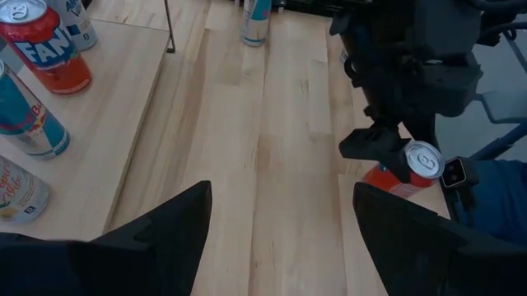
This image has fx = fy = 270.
Prompt: how much to move the arm left or right and up or down so it lines up with the red can at 34,31
A) 281 millimeters to the right, 81 millimeters down
B) 281 millimeters to the left, 81 millimeters up
C) 281 millimeters to the right, 81 millimeters up
D) 281 millimeters to the left, 81 millimeters down
Response: B

Prompt: So is the white can at 25,191 left of the fingers, or right of them?
A) right
B) left
Response: B

Prompt: What's the forward offset of the white can at 25,191 from the fingertips along the tool axis?
A) 153 millimeters
B) 65 millimeters
C) 236 millimeters
D) 100 millimeters
Response: A

Prompt: In the direction the gripper is pointing, how far off is the red can at 34,31?
A) 240 millimeters
B) 135 millimeters
Response: A

